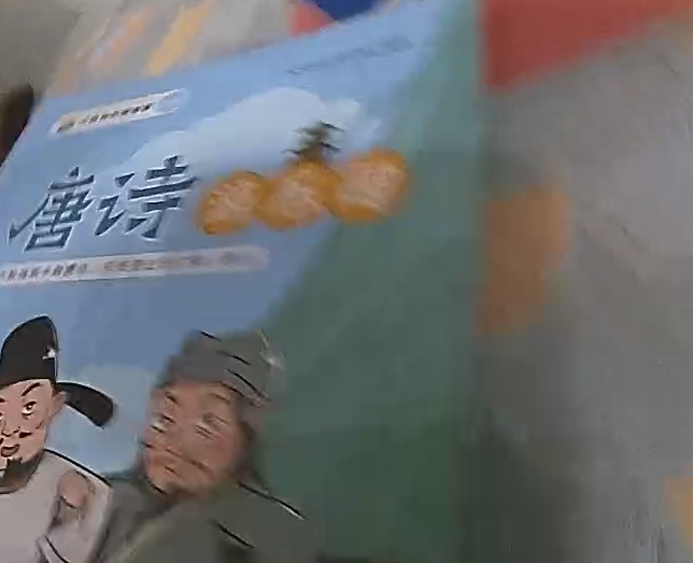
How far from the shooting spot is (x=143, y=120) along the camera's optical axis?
20.8 cm

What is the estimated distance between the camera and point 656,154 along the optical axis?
0.134 metres

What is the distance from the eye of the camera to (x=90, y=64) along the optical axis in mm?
434

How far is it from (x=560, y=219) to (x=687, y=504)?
0.225 feet

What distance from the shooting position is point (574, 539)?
0.118 meters

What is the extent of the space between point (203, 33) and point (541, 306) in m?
0.239

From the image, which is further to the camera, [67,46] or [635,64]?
[67,46]

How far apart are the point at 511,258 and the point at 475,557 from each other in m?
0.068

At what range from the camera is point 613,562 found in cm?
11.1

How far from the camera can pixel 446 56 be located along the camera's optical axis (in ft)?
0.555

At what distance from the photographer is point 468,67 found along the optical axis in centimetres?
16.6

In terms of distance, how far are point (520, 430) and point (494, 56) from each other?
102mm

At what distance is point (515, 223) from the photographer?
0.153m

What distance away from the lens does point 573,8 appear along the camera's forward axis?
0.526ft

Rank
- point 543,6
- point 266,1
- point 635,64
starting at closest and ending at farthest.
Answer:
point 635,64
point 543,6
point 266,1

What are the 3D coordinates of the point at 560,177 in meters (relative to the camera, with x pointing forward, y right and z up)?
(0.149, 0.049, 0.026)

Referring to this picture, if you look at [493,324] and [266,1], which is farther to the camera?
[266,1]

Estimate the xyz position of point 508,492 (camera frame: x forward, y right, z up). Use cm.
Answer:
(13.1, 3.4, -4.3)

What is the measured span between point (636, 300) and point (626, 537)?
1.88 inches

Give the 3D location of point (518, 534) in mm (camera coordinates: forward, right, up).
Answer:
(127, 36, -51)

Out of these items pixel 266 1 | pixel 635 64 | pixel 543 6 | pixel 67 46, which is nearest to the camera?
pixel 635 64
